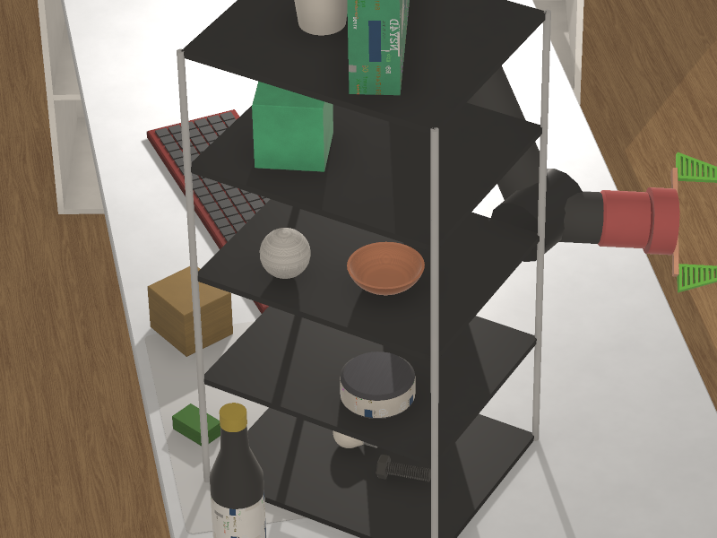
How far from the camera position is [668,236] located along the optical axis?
3.346 metres

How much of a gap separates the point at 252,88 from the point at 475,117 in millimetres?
918

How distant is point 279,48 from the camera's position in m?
3.078

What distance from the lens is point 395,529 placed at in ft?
11.019

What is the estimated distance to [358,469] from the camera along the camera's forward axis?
11.295 ft

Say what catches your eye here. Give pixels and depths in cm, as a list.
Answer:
- ball (285, 253): 321.2 cm
- block (192, 425): 349.2 cm

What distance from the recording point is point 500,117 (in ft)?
10.603

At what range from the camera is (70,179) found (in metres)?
5.159

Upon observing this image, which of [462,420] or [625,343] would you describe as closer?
[462,420]

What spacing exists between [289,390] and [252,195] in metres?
0.593

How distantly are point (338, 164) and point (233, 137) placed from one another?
128 mm

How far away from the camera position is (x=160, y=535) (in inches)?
174.59

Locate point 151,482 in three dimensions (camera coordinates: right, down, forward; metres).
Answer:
(-0.321, 0.332, 4.531)

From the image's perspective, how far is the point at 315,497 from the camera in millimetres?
3405

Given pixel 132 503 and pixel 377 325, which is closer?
pixel 377 325

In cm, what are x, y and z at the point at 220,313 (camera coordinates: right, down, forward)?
(-17.2, 5.5, 362.7)

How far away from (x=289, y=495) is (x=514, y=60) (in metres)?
0.977

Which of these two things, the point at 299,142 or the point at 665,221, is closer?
the point at 299,142
